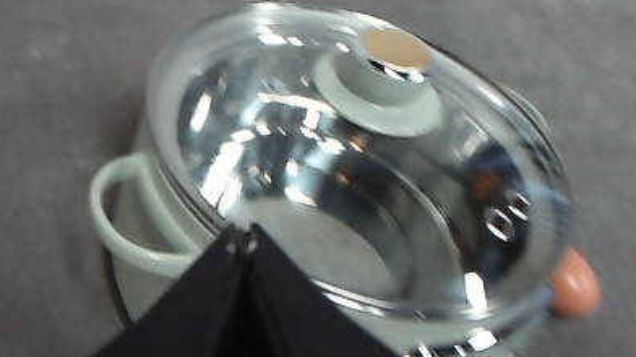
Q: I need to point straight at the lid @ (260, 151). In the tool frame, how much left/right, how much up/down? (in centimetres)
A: 1.2 cm to the right and 13.3 cm down
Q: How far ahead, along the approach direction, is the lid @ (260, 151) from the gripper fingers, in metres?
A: 0.334 m
